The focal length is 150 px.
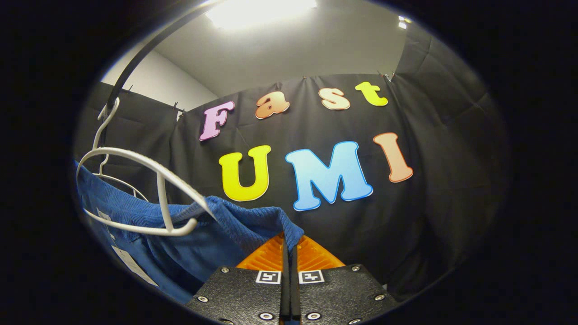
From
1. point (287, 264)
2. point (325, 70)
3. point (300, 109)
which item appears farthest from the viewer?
point (325, 70)

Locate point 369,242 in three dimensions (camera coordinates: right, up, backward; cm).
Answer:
(36.9, -40.3, -50.7)

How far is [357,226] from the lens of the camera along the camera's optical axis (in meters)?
0.540

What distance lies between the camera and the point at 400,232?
504mm

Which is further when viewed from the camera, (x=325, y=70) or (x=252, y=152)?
(x=325, y=70)

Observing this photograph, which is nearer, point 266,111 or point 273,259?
point 273,259

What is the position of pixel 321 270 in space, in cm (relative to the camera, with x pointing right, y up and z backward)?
(2.0, -7.5, -6.7)

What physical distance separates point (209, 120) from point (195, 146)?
23.9cm

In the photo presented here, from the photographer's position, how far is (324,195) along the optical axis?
0.607m

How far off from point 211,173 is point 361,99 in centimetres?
109.1

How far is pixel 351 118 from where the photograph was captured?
28.67 inches

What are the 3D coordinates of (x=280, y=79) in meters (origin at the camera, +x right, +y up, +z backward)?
(-0.164, 1.758, -2.176)

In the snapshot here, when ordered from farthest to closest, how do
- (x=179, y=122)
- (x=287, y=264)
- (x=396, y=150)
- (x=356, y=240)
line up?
1. (x=179, y=122)
2. (x=396, y=150)
3. (x=356, y=240)
4. (x=287, y=264)

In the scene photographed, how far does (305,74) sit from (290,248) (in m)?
2.763

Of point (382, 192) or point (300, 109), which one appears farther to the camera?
point (300, 109)

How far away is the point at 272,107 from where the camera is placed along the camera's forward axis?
872mm

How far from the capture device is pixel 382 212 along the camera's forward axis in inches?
21.46

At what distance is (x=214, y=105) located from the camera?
0.980m

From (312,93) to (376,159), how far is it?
0.622 metres

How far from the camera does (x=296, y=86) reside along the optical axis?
0.899 m

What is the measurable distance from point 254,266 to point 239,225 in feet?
0.189

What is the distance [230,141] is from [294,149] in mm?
426

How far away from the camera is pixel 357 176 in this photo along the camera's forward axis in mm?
605
